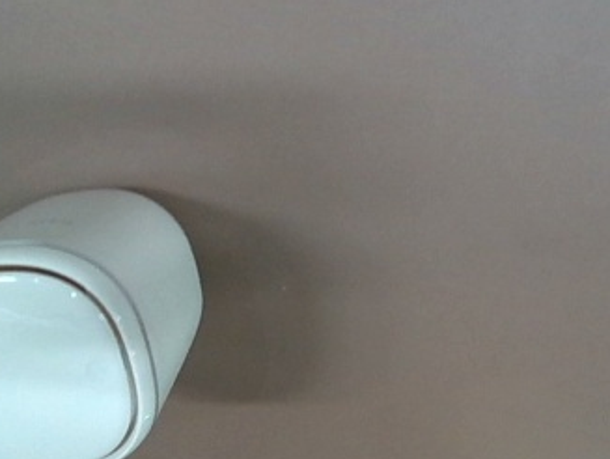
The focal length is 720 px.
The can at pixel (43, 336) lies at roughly 36.0 centimetres from the camera.
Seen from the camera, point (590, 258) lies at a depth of 44.8 centimetres.
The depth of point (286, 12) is 42.3 centimetres.
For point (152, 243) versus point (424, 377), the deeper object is point (424, 377).
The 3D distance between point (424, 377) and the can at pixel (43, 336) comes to 25.3 centimetres.
